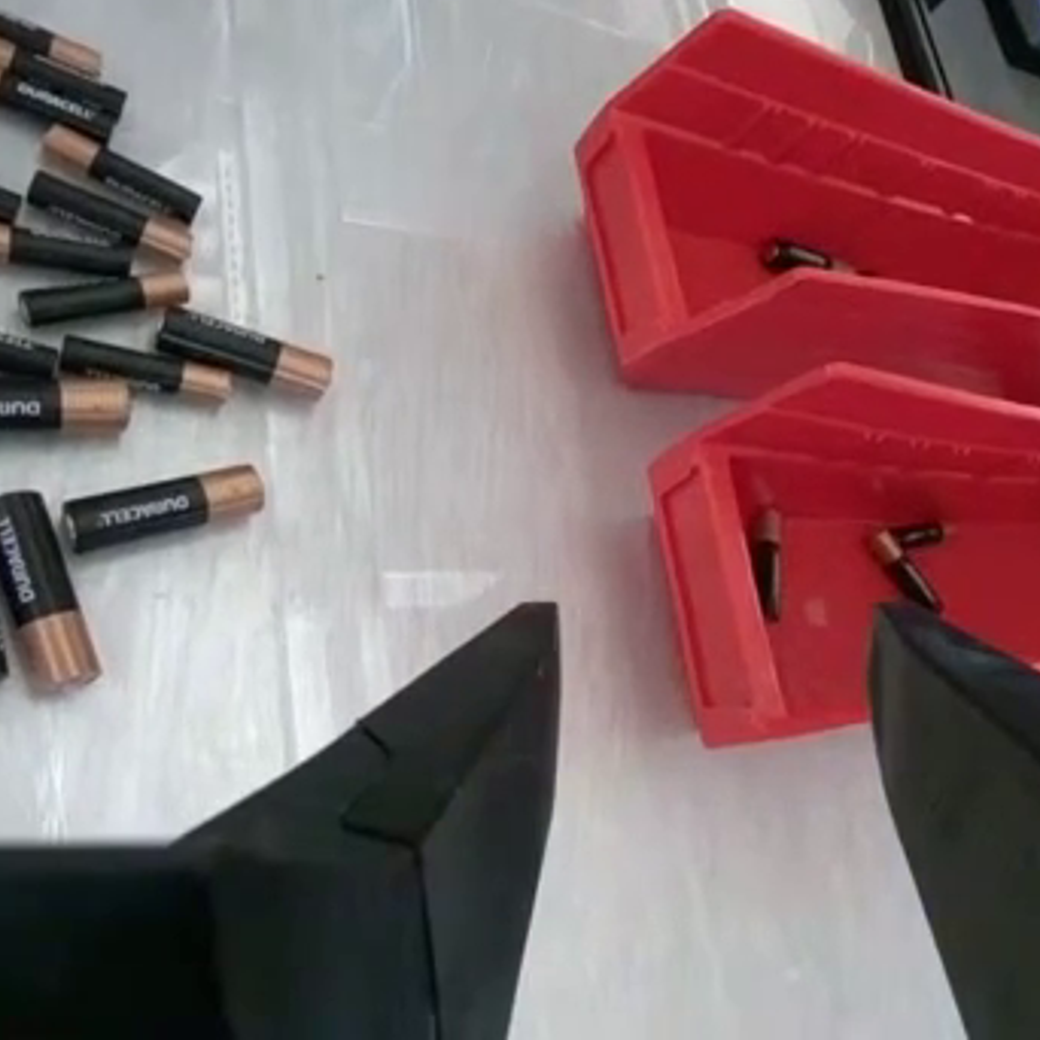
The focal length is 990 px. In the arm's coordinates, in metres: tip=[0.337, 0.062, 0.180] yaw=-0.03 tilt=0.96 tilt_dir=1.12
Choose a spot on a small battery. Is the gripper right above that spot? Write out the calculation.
Small battery: pixel (120, 518)
Where the gripper would land: (296, 848)
Gap right in the picture: about -0.059 m
Gap up in the picture: about 0.073 m
Picture right, in the arm's axes = (cos(yaw), sin(yaw)) = (cos(-0.03), sin(-0.03)) = (1.000, -0.030)
Picture up, in the arm's axes = (-sin(yaw), cos(yaw)) = (0.030, 1.000)
Move = gap right * picture right + gap up * picture up = -0.059 * (1.000, -0.030) + 0.073 * (0.030, 1.000) = (-0.057, 0.075) m
Goal = tip + move = (0.337, 0.062) + (-0.057, 0.075) = (0.280, 0.137) m
Distance to move = sqrt((-0.057)^2 + 0.075^2) = 0.094 m
Lined up (within 0.02 m)? 0.094 >= 0.02, so no
